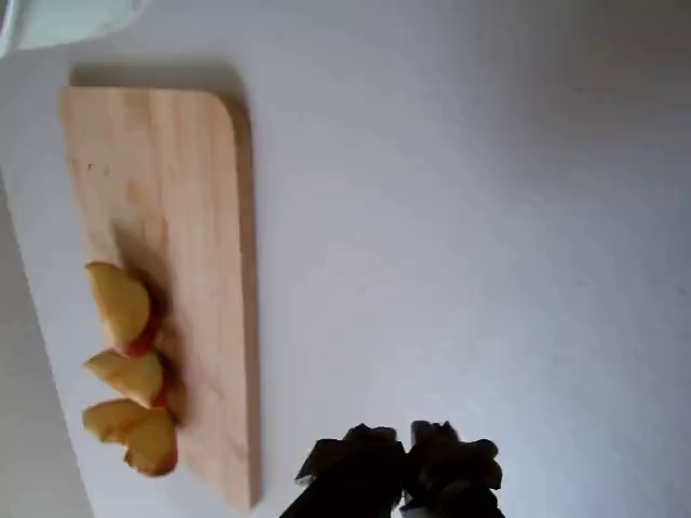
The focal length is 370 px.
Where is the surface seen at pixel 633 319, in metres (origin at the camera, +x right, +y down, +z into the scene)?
(0.086, 0.010, 0.101)

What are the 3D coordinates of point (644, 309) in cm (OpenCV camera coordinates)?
(8.7, 0.7, 9.9)

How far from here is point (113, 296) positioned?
20.0cm

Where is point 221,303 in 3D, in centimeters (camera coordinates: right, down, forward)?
(-4.6, 1.0, 18.5)

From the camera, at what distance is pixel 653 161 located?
88 mm

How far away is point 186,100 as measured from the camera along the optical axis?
0.512ft

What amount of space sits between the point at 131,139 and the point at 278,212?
0.090m

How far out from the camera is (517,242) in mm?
110

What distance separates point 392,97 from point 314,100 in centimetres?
2.9

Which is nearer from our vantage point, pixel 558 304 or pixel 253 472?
pixel 558 304

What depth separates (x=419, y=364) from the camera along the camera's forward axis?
0.467 feet

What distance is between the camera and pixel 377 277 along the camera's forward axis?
0.459ft

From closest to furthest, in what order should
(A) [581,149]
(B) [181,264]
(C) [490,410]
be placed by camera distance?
(A) [581,149] → (C) [490,410] → (B) [181,264]

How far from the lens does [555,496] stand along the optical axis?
13.0 centimetres

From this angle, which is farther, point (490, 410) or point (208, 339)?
point (208, 339)

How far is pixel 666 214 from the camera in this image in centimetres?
9.0

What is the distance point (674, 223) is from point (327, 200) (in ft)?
0.322

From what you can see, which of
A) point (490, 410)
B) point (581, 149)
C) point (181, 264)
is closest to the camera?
point (581, 149)

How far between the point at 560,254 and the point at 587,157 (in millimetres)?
26

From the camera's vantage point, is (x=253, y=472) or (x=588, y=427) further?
(x=253, y=472)

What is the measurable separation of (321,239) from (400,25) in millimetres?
73

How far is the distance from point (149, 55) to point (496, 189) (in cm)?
15.5

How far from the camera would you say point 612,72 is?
0.087 meters
